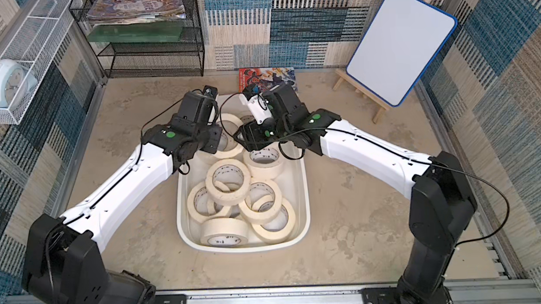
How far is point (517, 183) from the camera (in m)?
0.825
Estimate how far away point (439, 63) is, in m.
1.152
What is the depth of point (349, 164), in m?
0.591
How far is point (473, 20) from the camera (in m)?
0.974
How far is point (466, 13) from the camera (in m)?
1.003
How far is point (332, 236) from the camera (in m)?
0.859
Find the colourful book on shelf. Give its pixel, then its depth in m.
(160, 6), 0.872 m
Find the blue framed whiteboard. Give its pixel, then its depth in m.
(404, 32), 0.877 m
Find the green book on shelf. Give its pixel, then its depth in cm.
(157, 31), 102.9 cm
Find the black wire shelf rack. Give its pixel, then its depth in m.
(154, 24), 0.831 m
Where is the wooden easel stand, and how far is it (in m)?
(353, 83), 1.092 m
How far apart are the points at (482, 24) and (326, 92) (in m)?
0.484
